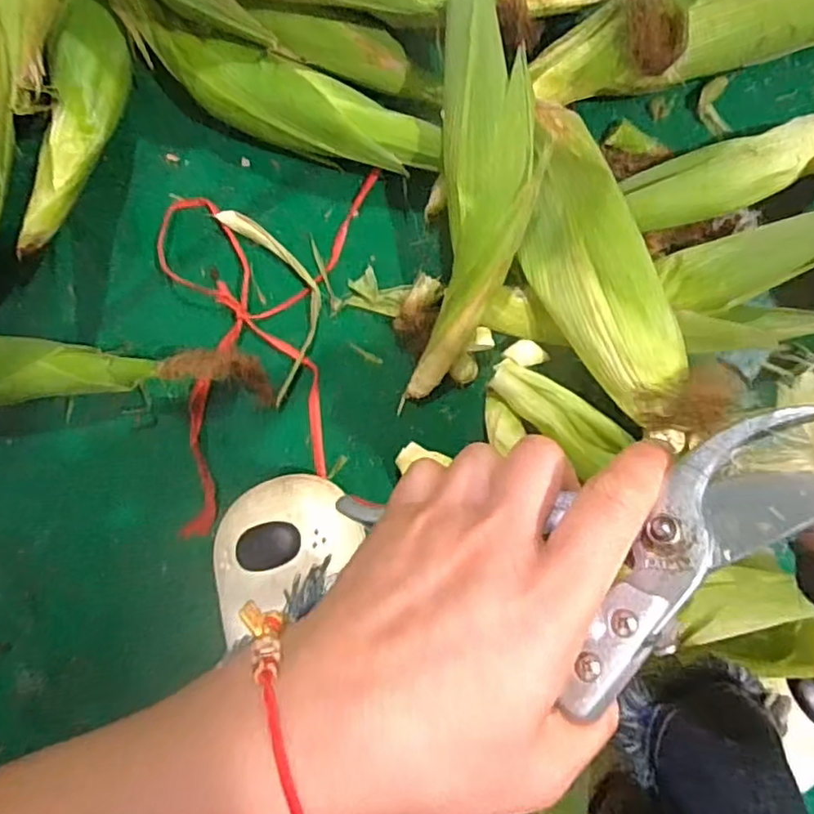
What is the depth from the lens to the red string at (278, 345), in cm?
51.6
